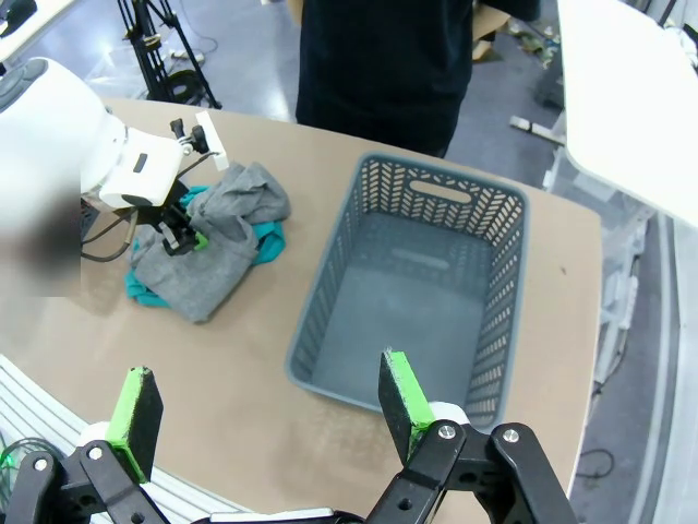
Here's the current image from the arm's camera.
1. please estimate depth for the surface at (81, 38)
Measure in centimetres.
The distance between the lens and the surface at (81, 38) is 236.7 centimetres.
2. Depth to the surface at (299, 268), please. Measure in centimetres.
The depth of the surface at (299, 268) is 55.1 centimetres.
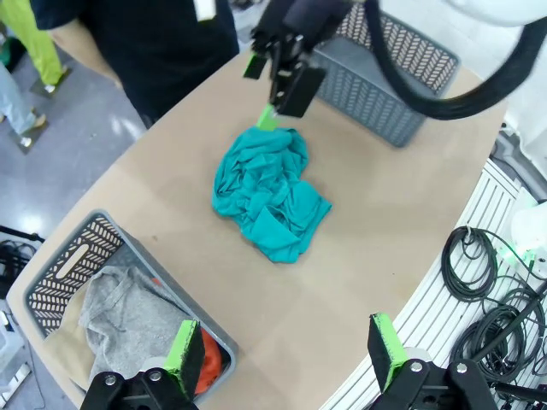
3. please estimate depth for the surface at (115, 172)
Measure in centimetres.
The distance between the lens and the surface at (115, 172) is 55.9 centimetres.
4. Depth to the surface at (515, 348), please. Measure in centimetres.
The depth of the surface at (515, 348) is 54.9 centimetres.
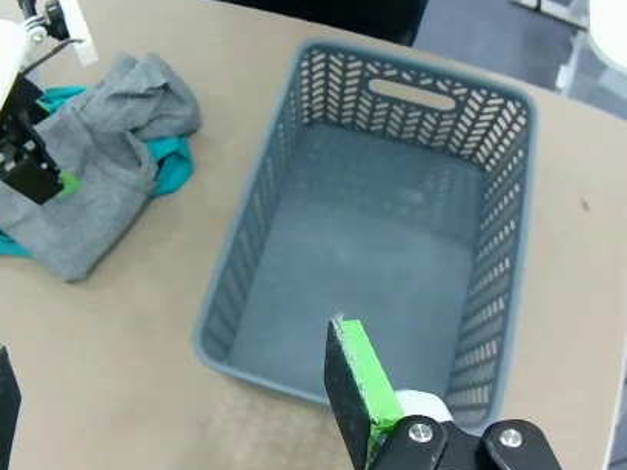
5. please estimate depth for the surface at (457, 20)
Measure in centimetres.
The distance between the lens and the surface at (457, 20) is 177.3 centimetres.
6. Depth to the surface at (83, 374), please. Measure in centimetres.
The depth of the surface at (83, 374) is 47.7 centimetres.
